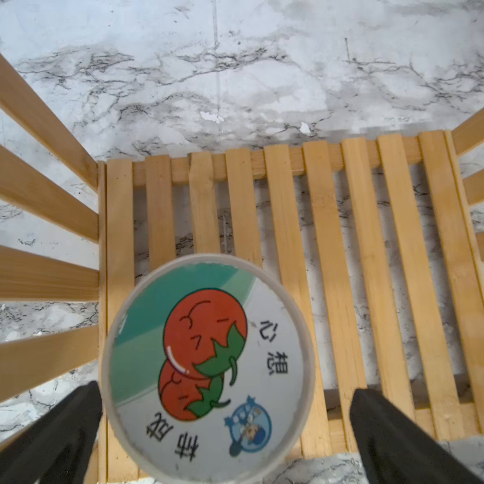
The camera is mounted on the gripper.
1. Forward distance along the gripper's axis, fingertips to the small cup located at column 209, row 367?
12 millimeters
